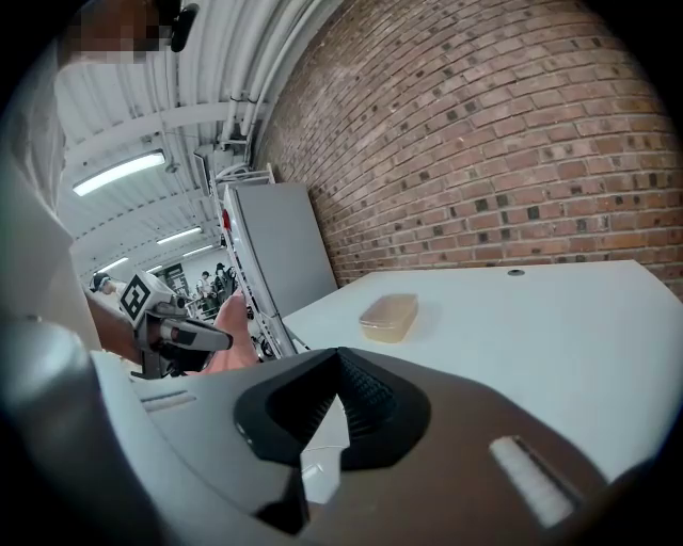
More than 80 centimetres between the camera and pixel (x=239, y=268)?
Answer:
yes
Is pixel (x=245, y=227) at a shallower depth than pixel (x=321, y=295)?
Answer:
yes
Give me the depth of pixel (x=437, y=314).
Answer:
37.5 centimetres
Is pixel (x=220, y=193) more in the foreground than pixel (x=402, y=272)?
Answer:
no
